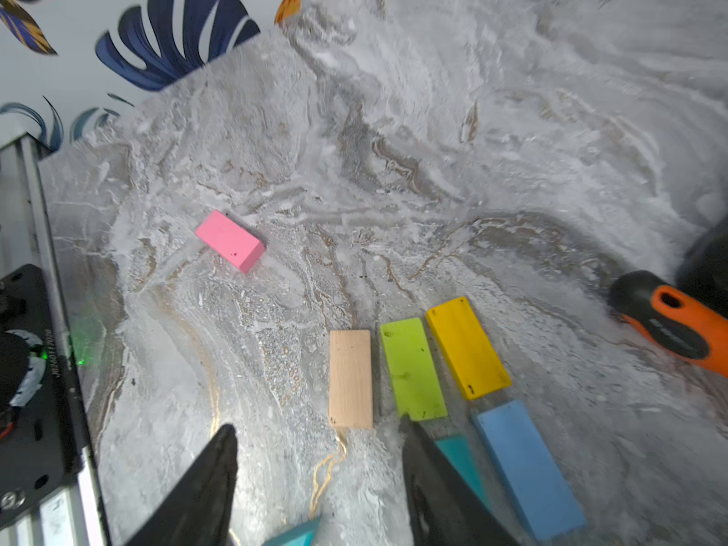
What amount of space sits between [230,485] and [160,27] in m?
0.484

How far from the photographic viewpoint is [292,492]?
195 mm

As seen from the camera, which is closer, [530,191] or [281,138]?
[530,191]

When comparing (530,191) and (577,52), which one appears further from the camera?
(577,52)

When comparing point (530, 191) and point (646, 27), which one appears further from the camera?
point (646, 27)

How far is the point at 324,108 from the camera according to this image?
32.3 cm

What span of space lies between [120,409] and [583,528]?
310 mm

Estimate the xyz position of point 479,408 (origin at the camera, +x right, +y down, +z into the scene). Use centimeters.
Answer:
(7.4, 8.3, 21.7)

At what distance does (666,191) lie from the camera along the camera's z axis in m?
0.276

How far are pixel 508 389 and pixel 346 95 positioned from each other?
0.975ft

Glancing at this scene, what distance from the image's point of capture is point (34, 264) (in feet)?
0.837

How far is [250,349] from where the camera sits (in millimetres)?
228

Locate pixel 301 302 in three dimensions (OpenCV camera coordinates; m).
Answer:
(-0.052, 0.022, 0.242)

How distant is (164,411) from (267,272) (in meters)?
0.125

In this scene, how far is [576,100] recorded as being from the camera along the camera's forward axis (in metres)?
0.317

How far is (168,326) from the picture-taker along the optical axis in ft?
0.768

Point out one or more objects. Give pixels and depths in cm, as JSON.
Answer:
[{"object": "blue block", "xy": [526, 468], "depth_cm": 19.3}, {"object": "plain wood block", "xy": [350, 377], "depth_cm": 21.0}, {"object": "yellow block", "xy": [467, 347], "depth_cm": 21.8}, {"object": "lime block", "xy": [413, 368], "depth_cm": 21.2}]

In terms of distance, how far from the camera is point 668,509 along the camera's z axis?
0.652 feet
